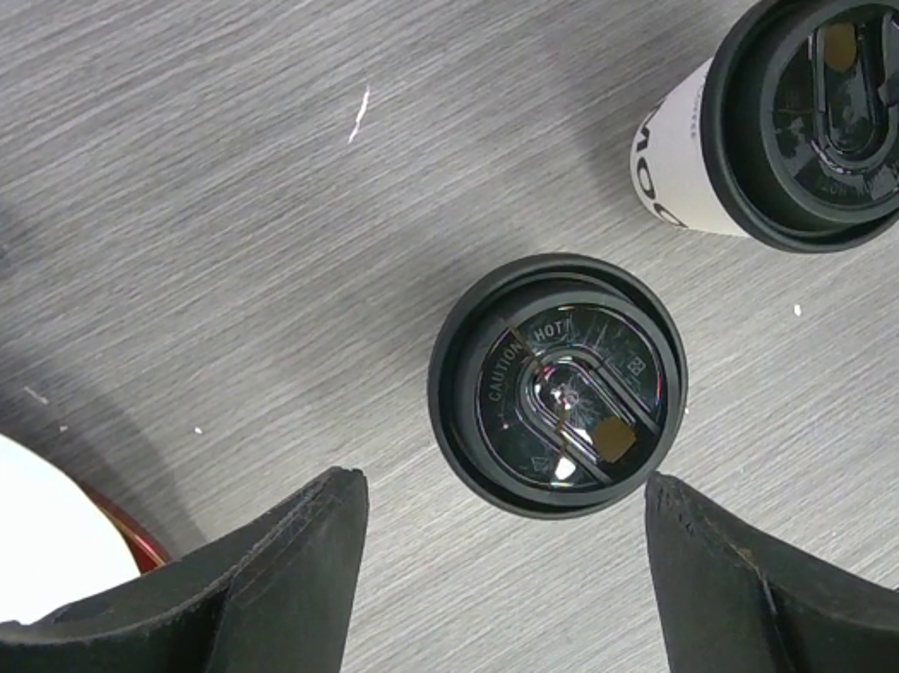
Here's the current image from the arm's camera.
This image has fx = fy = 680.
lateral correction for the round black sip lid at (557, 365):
Right
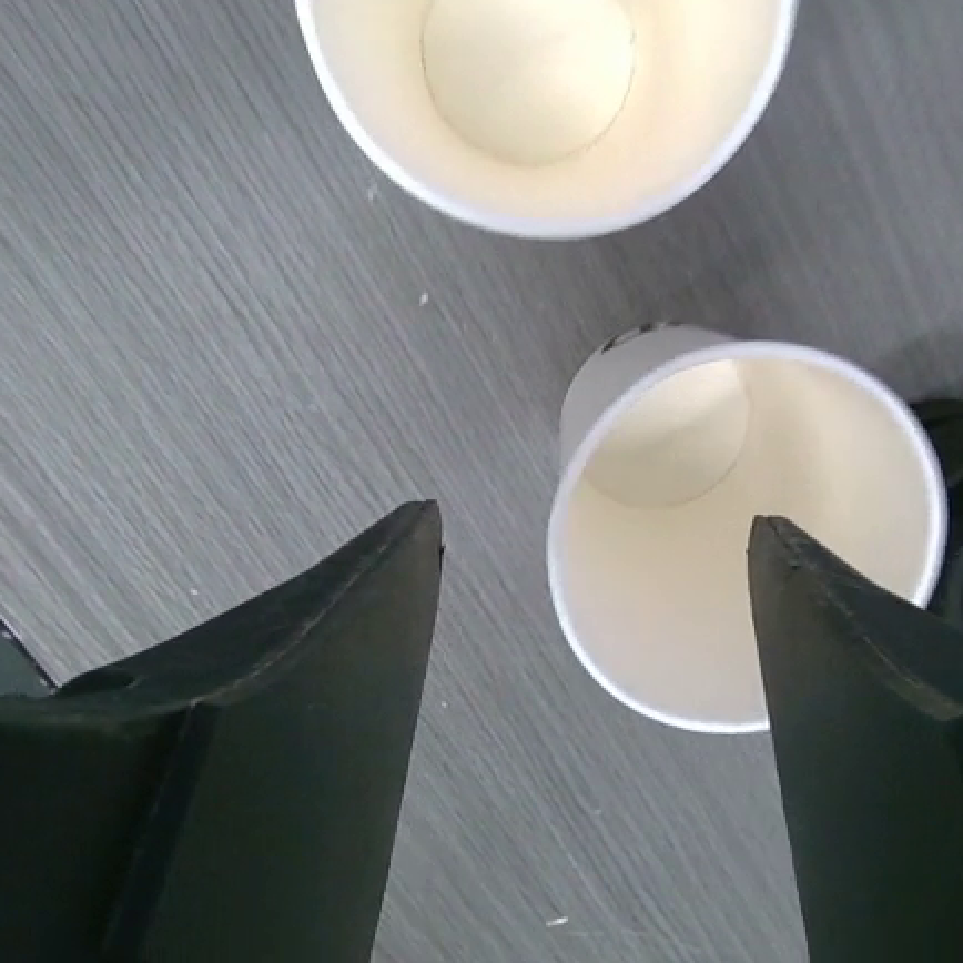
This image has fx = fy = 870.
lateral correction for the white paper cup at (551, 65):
Left
